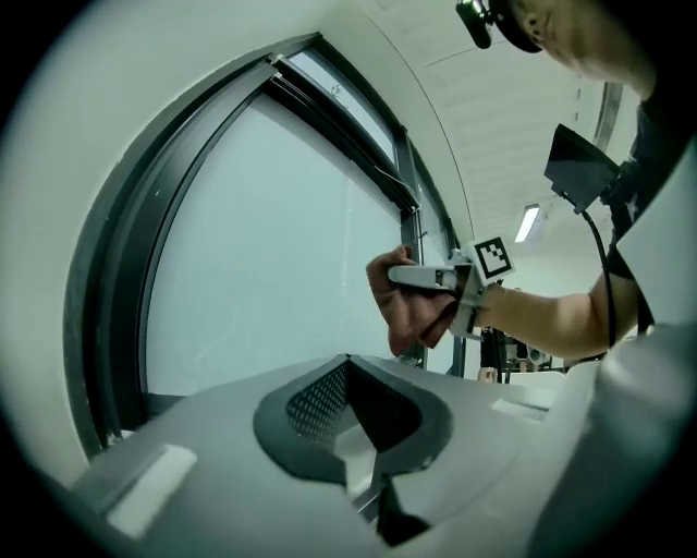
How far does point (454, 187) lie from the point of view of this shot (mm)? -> It's about 1694 millimeters away.
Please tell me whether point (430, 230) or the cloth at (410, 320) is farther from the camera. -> That would be point (430, 230).
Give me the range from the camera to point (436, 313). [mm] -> Around 203 millimeters.
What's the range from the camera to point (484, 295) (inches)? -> About 7.8 inches.
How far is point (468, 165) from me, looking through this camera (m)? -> Somewhere near 1.380 meters.
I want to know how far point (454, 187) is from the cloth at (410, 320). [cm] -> Close to 224.8 centimeters.
